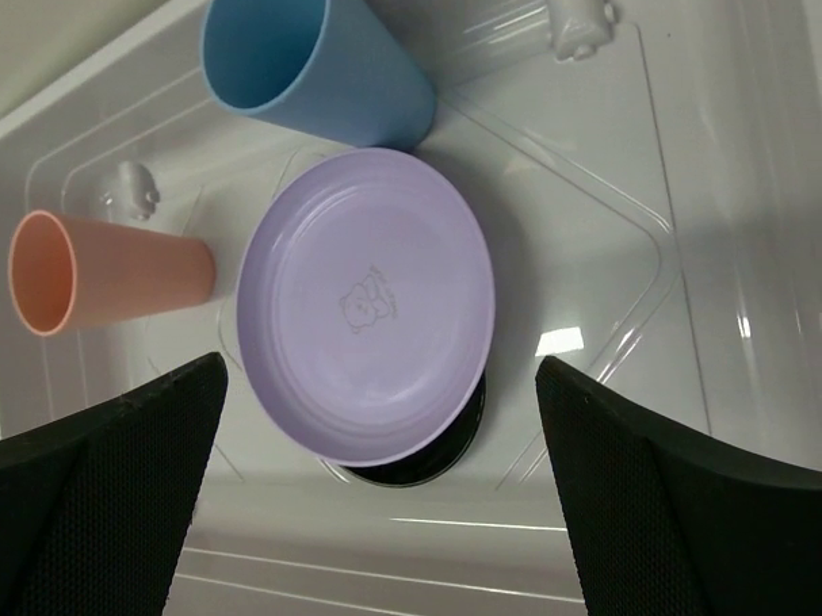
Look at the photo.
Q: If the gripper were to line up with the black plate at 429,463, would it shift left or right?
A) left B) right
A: B
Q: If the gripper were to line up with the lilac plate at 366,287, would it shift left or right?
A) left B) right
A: A
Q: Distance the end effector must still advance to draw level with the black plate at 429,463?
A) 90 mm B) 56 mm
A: B
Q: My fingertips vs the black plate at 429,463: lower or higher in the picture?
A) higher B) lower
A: A
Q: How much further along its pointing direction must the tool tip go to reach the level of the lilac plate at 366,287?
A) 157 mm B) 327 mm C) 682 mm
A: A
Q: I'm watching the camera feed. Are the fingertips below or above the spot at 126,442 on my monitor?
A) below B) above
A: B
